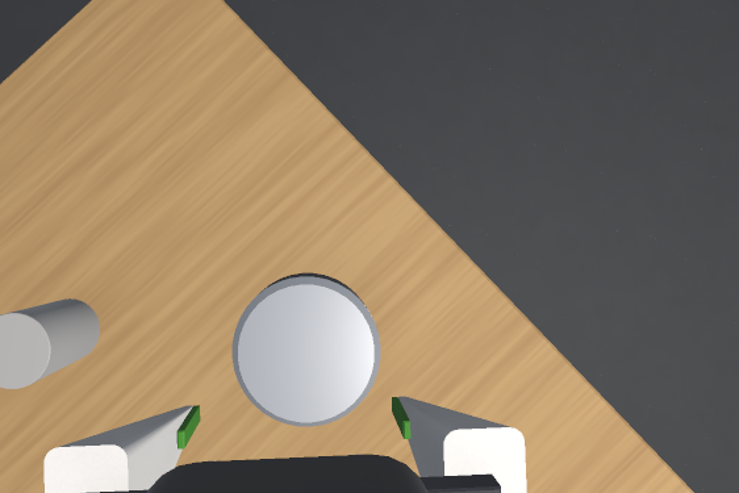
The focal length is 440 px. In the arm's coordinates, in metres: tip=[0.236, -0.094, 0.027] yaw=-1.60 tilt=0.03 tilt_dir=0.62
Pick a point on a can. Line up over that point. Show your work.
Can: pixel (307, 350)
Spot straight below the gripper: (304, 350)
Gap right in the image ≈ 0.002 m
Gap up in the image ≈ 0.000 m
Image right, in the arm's axes = (cos(yaw), sin(yaw)) = (cos(-1.60), sin(-1.60)) = (-0.029, -1.000)
Image up, in the arm's axes = (-sin(yaw), cos(yaw)) = (1.000, -0.029)
Move = gap right × image right + gap up × image up = 0.002 × (-0.029, -1.000) + 0.000 × (1.000, -0.029) = (0.000, -0.002) m
Goal = tip + move = (0.236, -0.094) + (0.000, -0.002) = (0.236, -0.096) m
Length of the move = √(0.000² + (-0.002)²) = 0.002 m
Lined up before moving (within 0.02 m)? 0.002 < 0.02, so yes
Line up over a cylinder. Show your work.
Cylinder: pixel (36, 342)
Spot straight below the gripper: (304, 350)
Gap right in the image ≈ -0.139 m
Gap up in the image ≈ 0.013 m
Image right, in the arm's axes = (cos(yaw), sin(yaw)) = (cos(-1.60), sin(-1.60)) = (-0.029, -1.000)
Image up, in the arm's axes = (-sin(yaw), cos(yaw)) = (1.000, -0.029)
Move = gap right × image right + gap up × image up = -0.139 × (-0.029, -1.000) + 0.013 × (1.000, -0.029) = (0.017, 0.139) m
Goal = tip + move = (0.236, -0.094) + (0.017, 0.139) = (0.253, 0.045) m
Length of the move = √(0.017² + 0.139²) = 0.140 m
Lined up before moving (within 0.02 m)? 0.140 ≥ 0.02, so no
